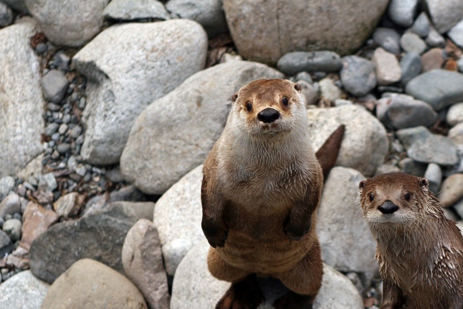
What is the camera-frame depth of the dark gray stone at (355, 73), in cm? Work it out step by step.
Edges: (355, 55), (356, 97)
Real size across the line of sight ~ 33.9 cm
Size in pixels = sqrt((356 - 355)**2 + (97 - 55)**2) = 42 px
Focal length ~ 630 px
Distance = focal length * real size / size in pixels = 630 * 33.9 / 42 = 508.5 cm
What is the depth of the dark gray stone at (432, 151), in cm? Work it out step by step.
Edges: (407, 150), (458, 158)
Real size across the line of sight ~ 40.4 cm
Size in pixels = sqrt((458 - 407)**2 + (158 - 150)**2) = 52 px
Distance = focal length * real size / size in pixels = 630 * 40.4 / 52 = 489.5 cm
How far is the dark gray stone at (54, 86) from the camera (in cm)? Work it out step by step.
Edges: (55, 69), (55, 103)
Real size across the line of sight ~ 28.7 cm
Size in pixels = 103 - 69 = 34 px
Distance = focal length * real size / size in pixels = 630 * 28.7 / 34 = 531.8 cm
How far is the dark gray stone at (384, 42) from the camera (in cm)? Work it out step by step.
Edges: (372, 38), (400, 38)
Real size across the line of sight ~ 23.6 cm
Size in pixels = 400 - 372 = 28 px
Distance = focal length * real size / size in pixels = 630 * 23.6 / 28 = 531.0 cm
